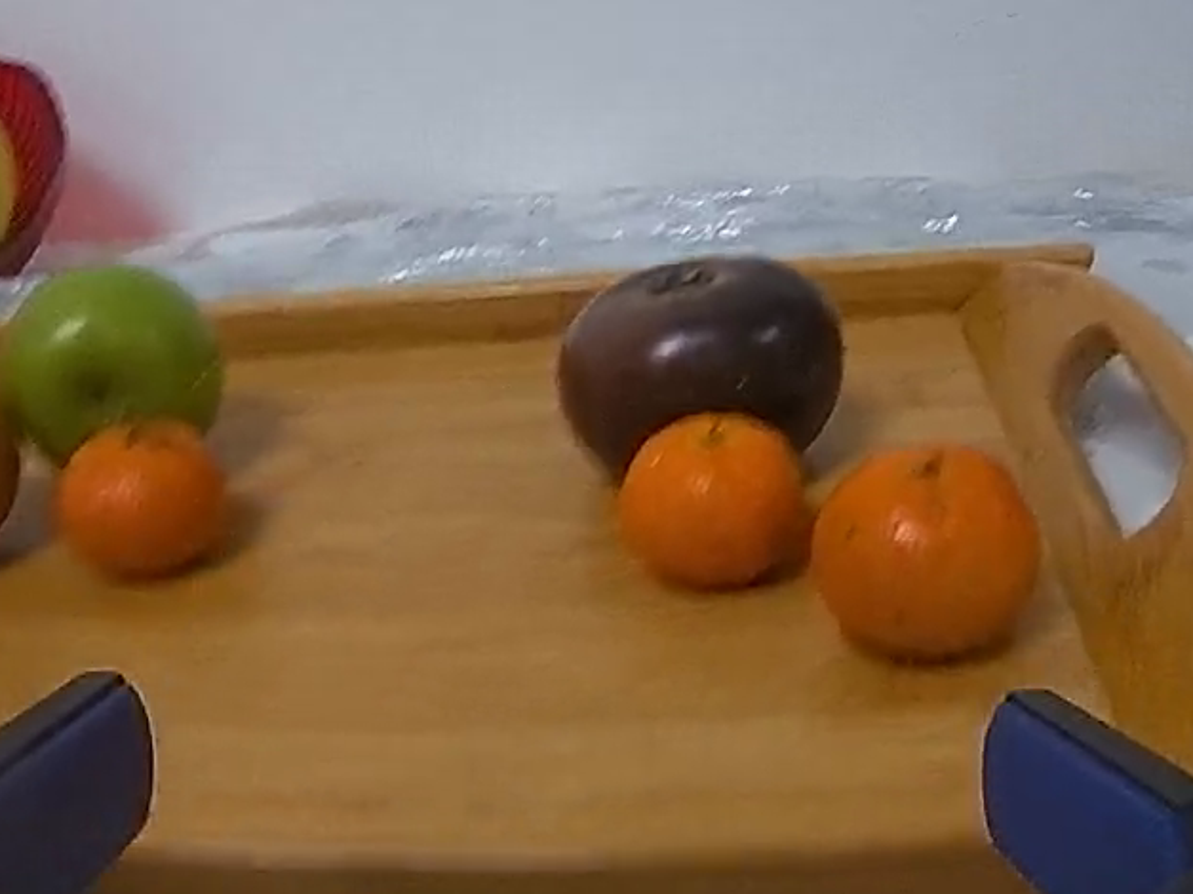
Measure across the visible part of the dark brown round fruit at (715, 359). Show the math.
Physical size ~ 6.5 cm
Edge pixels: (559, 383), (841, 340)
Apparent size = sqrt((841 - 559)**2 + (383 - 340)**2) = 285 px
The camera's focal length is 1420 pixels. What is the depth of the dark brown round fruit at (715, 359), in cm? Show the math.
Depth = focal length * physical size / apparent size = 1420 * 6.5 / 285 = 32.4 cm
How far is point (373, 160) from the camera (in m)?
0.750
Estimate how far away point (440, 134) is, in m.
0.743
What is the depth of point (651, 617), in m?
0.283
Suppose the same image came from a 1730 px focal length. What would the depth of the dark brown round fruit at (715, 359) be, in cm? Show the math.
Depth = focal length * physical size / apparent size = 1730 * 6.5 / 285 = 39.5 cm
